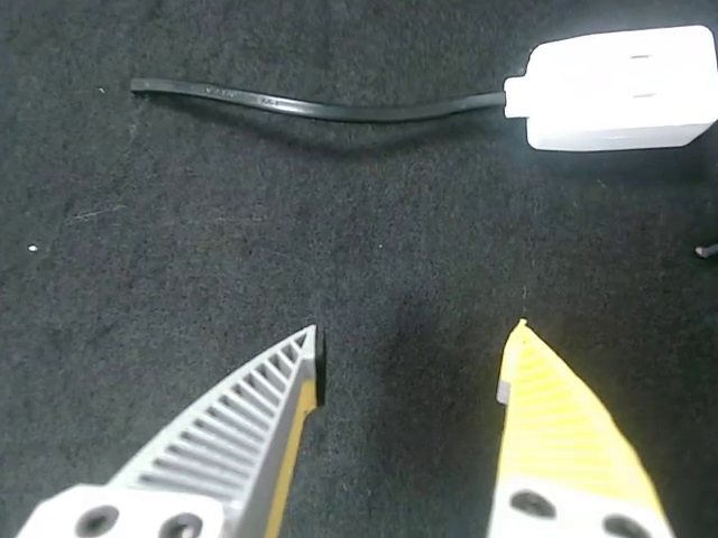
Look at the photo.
- Please estimate how far the point at (453,480) lies from the white outlet socket near (617,90). Roughly is fine.
- About 0.12 meters.
- So how far away from us is the point at (355,147) in this picture? Roughly is fine.
- About 0.17 meters.
- For this image, determine the depth of the white outlet socket near (617,90). Roughly is fine.
- About 0.15 meters.
- Does the gap between the lens and the point at (679,480) exceed 0.1 meters? Answer yes or no.
- Yes.
